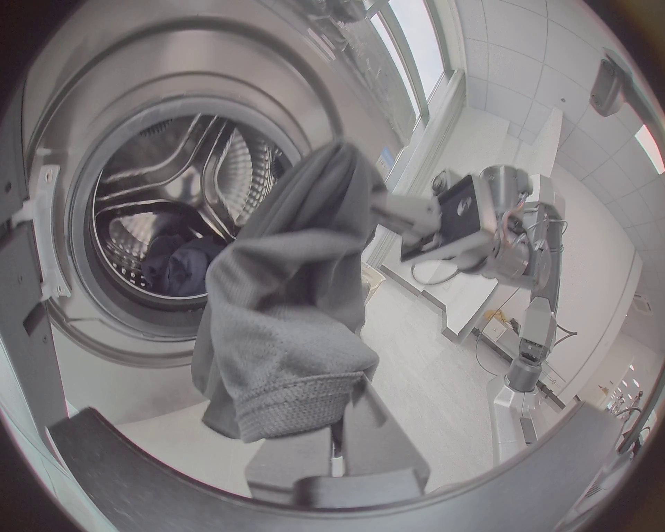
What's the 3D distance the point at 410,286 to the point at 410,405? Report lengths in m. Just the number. 1.89
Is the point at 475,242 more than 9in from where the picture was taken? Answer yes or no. no
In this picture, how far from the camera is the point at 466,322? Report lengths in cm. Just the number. 141
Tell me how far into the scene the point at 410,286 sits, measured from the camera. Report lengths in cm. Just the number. 235
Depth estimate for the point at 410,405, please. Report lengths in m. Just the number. 0.64
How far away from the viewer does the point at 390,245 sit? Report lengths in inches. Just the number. 93
